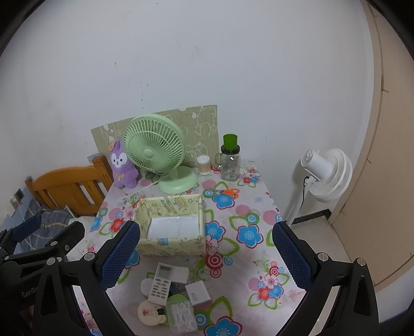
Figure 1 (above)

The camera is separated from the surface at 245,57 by 0.482 meters.
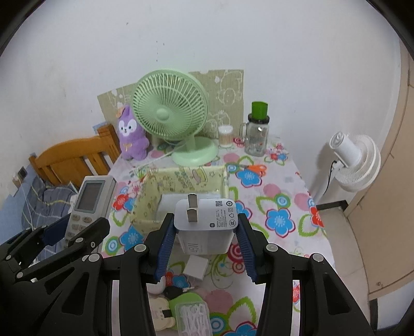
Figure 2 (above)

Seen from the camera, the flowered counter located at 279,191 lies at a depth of 0.423 meters.
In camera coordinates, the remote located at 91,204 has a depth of 0.132 meters.
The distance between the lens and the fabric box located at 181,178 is 0.400 meters.
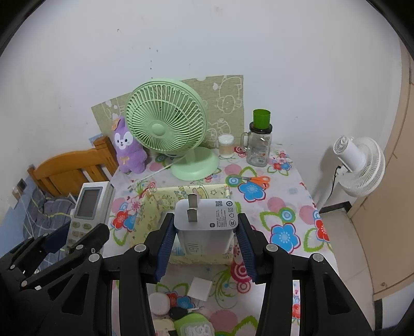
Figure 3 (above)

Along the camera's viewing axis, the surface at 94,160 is 0.621 meters out.
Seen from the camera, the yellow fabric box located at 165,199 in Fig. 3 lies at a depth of 0.386 meters.
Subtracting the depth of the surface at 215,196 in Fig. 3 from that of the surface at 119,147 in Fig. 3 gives 0.156 meters.
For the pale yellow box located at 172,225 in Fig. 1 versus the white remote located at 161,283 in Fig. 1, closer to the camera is the white remote.
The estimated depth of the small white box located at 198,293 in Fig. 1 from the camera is 0.299 meters.
